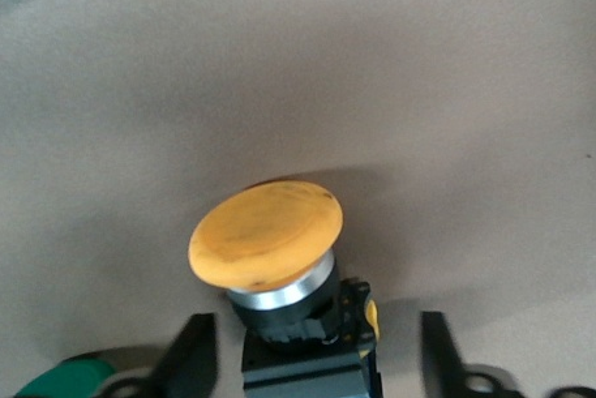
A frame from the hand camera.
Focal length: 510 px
The horizontal direction the green-capped button @ (73, 380) must move in the image to reach the yellow button @ (266, 235) is right.
The way the green-capped button @ (73, 380) must go, vertically in the frame, to land at the yellow button @ (266, 235) is up.
